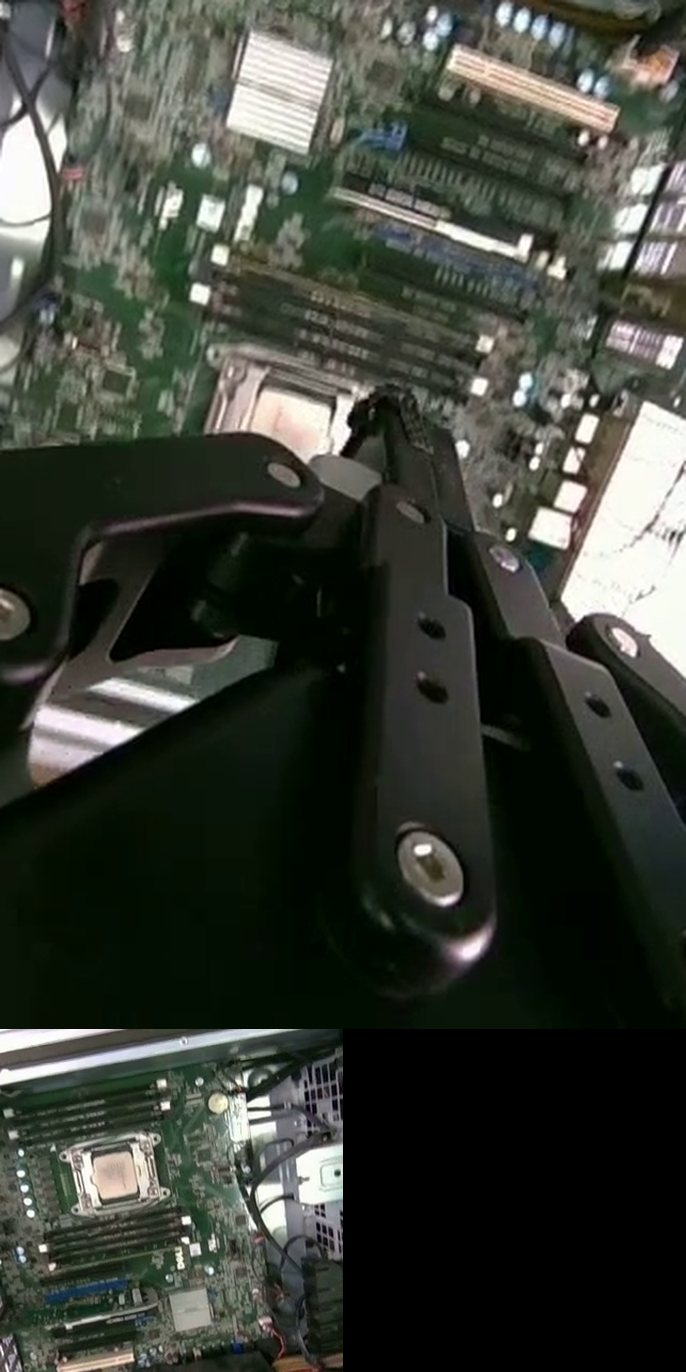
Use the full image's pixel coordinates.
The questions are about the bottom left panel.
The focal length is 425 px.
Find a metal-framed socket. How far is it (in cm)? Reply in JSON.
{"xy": [114, 1140], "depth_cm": 42.3}
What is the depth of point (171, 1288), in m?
0.47
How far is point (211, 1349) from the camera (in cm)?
48.3
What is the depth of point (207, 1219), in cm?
45.2
